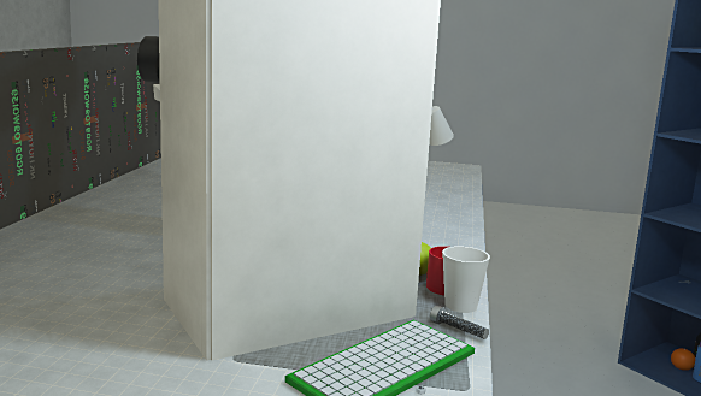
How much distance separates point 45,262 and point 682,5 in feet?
6.786

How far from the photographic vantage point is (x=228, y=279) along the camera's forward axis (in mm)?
1022

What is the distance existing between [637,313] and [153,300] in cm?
193.2

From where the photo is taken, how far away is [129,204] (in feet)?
6.006

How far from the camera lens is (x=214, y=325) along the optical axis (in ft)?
3.383

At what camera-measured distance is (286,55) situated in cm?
97.5

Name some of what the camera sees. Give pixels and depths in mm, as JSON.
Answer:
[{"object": "keyboard", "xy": [378, 368], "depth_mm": 1023}, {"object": "bolt", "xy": [457, 323], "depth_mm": 1188}, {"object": "cup", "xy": [464, 277], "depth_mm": 1247}]

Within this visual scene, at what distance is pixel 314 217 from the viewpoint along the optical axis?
3.528 feet

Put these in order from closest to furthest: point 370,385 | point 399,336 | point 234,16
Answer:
point 234,16 → point 370,385 → point 399,336

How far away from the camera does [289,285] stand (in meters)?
1.084

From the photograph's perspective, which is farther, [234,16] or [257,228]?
[257,228]

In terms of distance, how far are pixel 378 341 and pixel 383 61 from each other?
45.9 centimetres

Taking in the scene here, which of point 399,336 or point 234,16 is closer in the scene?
point 234,16

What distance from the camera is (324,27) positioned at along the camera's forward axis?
0.996 meters

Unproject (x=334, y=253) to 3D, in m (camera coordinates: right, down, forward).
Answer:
(-0.028, 0.093, 1.114)

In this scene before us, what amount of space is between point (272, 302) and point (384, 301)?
22.4cm

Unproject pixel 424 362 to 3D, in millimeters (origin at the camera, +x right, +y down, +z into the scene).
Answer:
(114, 257, 1050)

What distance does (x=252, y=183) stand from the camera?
3.284 feet
